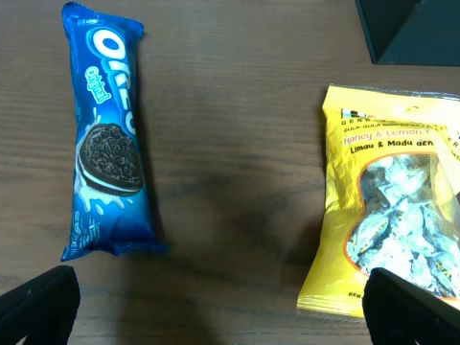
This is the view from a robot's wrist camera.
### If the robot moves its gripper to the right, does the gripper move toward the yellow sweet bag near column 403, row 192? True or false?
true

### Judging by the image, which way, down or up, should the yellow sweet bag near column 403, row 192 go to reach the Oreo packet near column 106, row 134?
up

### Is the Oreo packet near column 106, row 134 horizontally offset to the right of the gripper? True or false?
false

